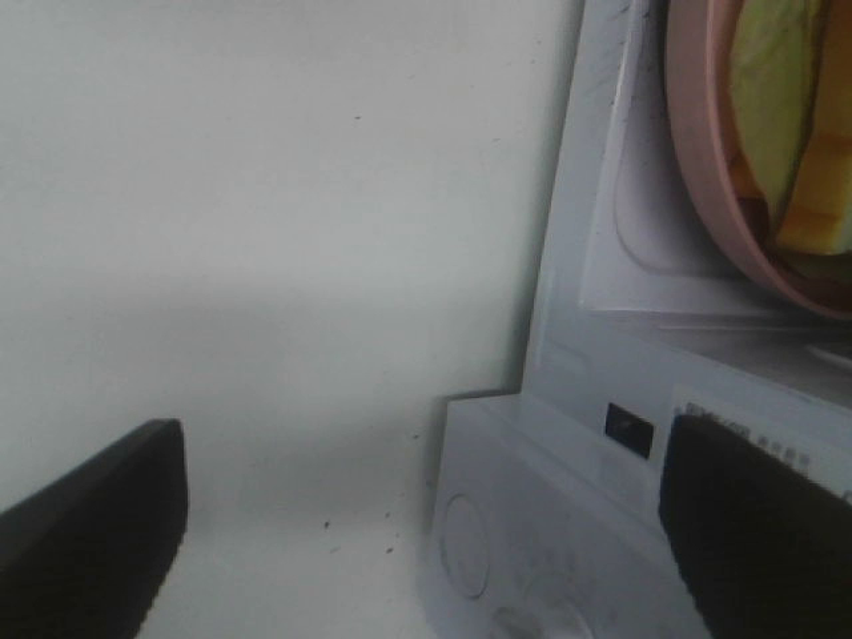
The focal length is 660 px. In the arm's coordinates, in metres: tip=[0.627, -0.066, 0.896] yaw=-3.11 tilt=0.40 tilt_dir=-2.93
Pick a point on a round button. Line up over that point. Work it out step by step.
Round button: pixel (466, 558)
Where the gripper would land: (266, 270)
Offset right in the picture ≈ 0.060 m
Offset up in the picture ≈ -0.104 m
Picture right, in the arm's axes = (cos(yaw), sin(yaw)) = (cos(-3.11), sin(-3.11)) = (-1.000, -0.032)
Picture up, in the arm's axes = (-sin(yaw), cos(yaw)) = (0.032, -1.000)
Move = offset right · picture right + offset up · picture up = 0.060 · (-1.000, -0.032) + (-0.104) · (0.032, -1.000) = (-0.063, 0.102) m
New position = tip + move = (0.627, -0.066) + (-0.063, 0.102) = (0.564, 0.036) m
Distance to move = √((-0.063)² + 0.102²) = 0.120 m
Lined up already (within 0.02 m)? 0.120 ≥ 0.02, so no
